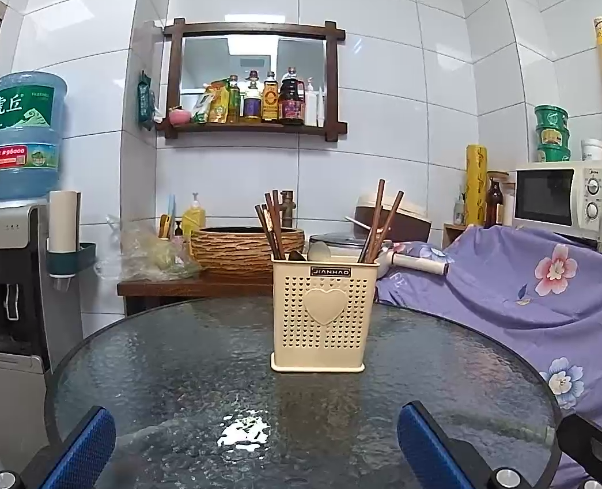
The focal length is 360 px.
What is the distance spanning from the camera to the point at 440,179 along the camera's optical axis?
5.170 ft

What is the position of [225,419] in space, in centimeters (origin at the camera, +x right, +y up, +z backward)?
(-8.0, -18.8, -34.2)

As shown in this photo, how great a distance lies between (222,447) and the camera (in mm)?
292

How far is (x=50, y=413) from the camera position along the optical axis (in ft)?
0.968

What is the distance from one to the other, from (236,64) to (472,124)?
3.777 ft

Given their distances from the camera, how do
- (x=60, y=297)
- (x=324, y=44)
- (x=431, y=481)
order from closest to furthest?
(x=431, y=481), (x=60, y=297), (x=324, y=44)

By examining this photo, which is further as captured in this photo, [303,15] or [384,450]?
[303,15]

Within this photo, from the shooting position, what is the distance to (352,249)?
1.065m

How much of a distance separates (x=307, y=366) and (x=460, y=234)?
1.152m

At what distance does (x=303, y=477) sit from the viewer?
0.850ft

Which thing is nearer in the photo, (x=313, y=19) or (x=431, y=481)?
(x=431, y=481)

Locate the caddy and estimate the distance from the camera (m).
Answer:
[323,315], 0.466 m

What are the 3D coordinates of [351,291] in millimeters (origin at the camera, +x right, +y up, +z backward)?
(67, -61, -465)

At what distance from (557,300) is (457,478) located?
1.003 metres

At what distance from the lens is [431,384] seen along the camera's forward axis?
17.63 inches

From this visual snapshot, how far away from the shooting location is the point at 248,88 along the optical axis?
1357 mm

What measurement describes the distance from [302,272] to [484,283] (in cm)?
81.0

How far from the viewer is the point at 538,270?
926 mm
